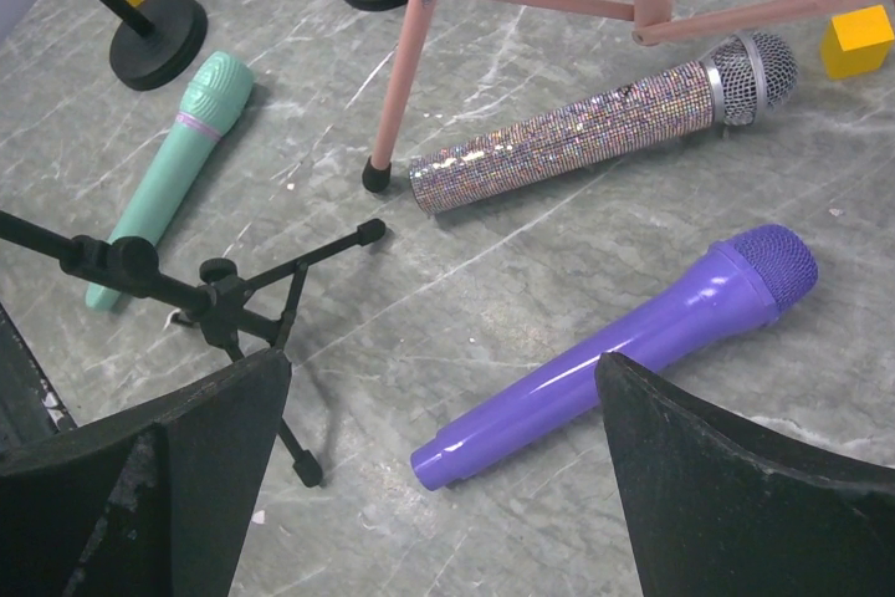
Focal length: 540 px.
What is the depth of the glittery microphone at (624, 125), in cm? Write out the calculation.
True span: about 22.5 cm
Opposite edges: (419, 205), (793, 60)
Apparent span = sqrt((793 - 419)^2 + (205 - 60)^2) = 401 px
Distance from the camera = focal length * true span / apparent span = 540 * 22.5 / 401 = 30.3 cm
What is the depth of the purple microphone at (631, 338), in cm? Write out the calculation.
True span: about 22.0 cm
Opposite edges: (425, 444), (809, 249)
Apparent span = sqrt((809 - 425)^2 + (444 - 249)^2) = 431 px
Distance from the camera = focal length * true span / apparent span = 540 * 22.0 / 431 = 27.6 cm
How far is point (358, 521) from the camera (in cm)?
33.0
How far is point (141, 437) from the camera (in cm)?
8.5
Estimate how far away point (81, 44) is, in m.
0.589
